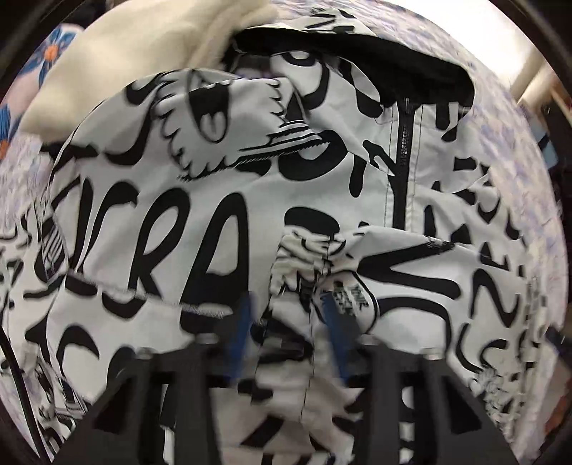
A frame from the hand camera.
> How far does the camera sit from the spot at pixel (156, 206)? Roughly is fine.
Depth: 0.14 m.
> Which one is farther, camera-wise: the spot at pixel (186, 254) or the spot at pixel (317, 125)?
My answer is the spot at pixel (317, 125).
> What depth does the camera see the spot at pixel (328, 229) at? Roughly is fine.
It's 0.14 m away.
